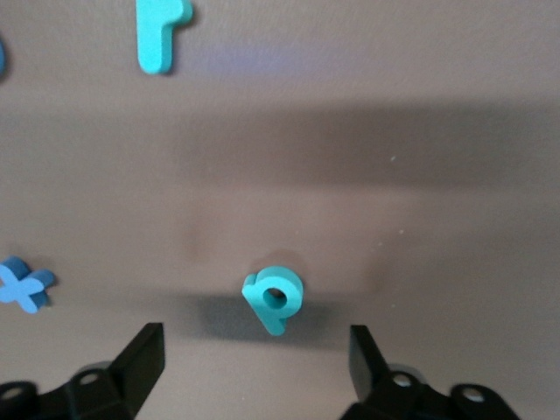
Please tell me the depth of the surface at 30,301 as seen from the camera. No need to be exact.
approx. 7 in
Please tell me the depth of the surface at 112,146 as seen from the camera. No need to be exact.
approx. 5 in
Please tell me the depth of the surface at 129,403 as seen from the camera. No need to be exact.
approx. 5 in
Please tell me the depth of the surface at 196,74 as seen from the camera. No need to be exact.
approx. 5 in
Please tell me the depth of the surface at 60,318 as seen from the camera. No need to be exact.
approx. 7 in
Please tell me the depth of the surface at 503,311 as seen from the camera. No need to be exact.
approx. 6 in
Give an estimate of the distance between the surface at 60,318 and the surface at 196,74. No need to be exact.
approx. 6 in
